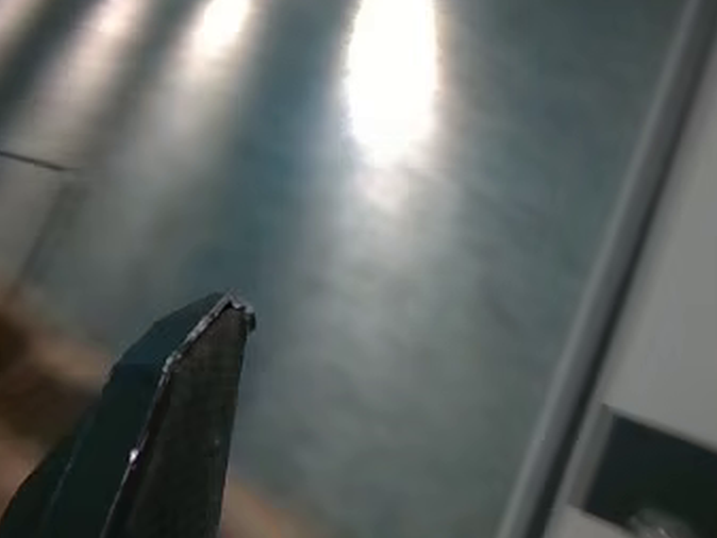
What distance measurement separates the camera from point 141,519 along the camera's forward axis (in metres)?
0.076

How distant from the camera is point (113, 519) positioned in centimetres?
7.2

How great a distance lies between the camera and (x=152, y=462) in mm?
79

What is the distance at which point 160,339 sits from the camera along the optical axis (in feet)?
0.312
